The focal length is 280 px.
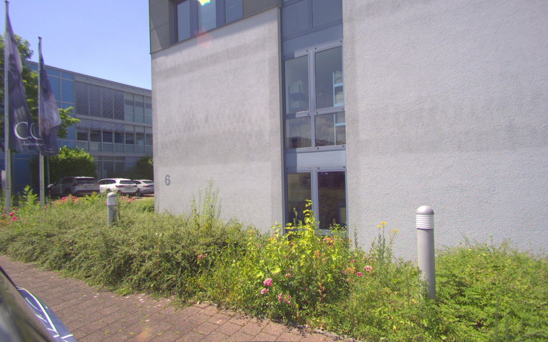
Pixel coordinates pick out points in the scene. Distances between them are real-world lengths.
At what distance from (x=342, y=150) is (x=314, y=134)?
0.88 meters

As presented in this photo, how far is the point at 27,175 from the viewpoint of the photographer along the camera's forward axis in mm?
25104

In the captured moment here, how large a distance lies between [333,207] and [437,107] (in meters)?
5.71

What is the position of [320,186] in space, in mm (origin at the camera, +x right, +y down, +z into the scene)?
(1395, 434, 7786)

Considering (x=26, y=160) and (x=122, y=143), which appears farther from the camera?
(x=122, y=143)

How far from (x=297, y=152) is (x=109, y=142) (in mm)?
34911

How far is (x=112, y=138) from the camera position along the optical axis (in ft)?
116

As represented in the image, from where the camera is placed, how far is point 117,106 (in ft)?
104

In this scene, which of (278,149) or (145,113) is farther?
(145,113)

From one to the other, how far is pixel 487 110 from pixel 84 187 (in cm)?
2180

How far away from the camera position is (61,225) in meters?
5.59

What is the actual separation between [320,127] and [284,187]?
2179 millimetres

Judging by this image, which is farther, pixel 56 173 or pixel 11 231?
pixel 56 173

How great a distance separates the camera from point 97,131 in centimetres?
2995

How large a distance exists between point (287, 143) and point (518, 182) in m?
5.32

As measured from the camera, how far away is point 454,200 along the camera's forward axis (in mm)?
6004

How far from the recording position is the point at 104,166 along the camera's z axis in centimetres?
3046

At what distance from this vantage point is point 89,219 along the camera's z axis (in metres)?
5.54

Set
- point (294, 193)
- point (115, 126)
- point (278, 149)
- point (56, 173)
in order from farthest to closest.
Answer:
point (115, 126) > point (56, 173) > point (294, 193) > point (278, 149)

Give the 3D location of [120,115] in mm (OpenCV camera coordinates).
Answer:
(-16988, -6035, 32344)

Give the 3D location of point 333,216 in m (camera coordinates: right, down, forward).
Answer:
(2.28, 1.63, 10.23)

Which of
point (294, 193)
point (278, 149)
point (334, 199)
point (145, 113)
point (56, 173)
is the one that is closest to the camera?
point (278, 149)

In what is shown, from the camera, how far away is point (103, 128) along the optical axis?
99.5 feet
